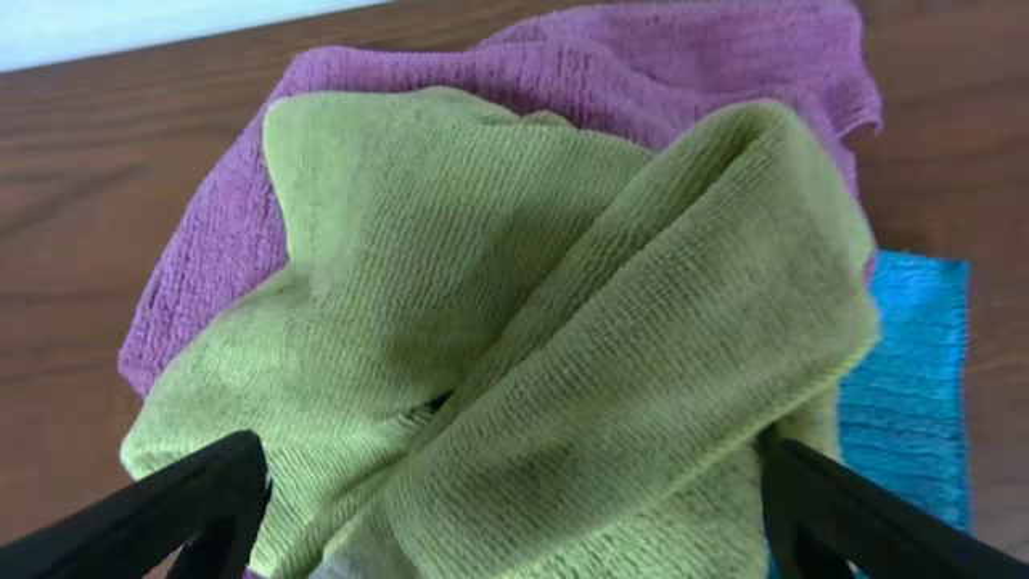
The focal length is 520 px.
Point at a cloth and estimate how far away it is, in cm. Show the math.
Position in the image: (467, 288)
Opposite edges: (204, 331), (876, 337)
Size in the image = √((876 − 204)² + (337 − 331)²) = 672 px
Actual size ≈ 18.2 cm
Distance = focal length × actual size / size in the image = 520 × 18.2 / 672 = 14.1 cm
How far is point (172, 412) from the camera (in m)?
0.159
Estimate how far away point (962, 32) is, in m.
0.250
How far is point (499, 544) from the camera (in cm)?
10.5
